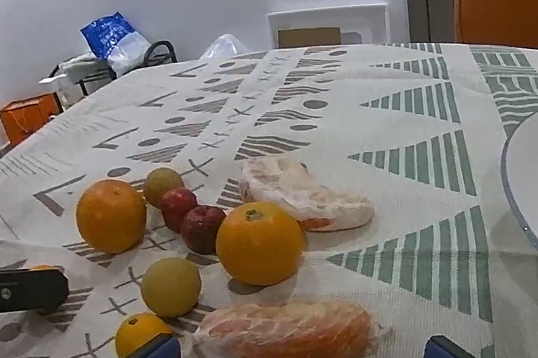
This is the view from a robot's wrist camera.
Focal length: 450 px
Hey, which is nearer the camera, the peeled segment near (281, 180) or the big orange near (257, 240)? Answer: the big orange
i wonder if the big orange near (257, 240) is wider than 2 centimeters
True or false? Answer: true
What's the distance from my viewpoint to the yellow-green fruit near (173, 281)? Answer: 18.8 centimeters
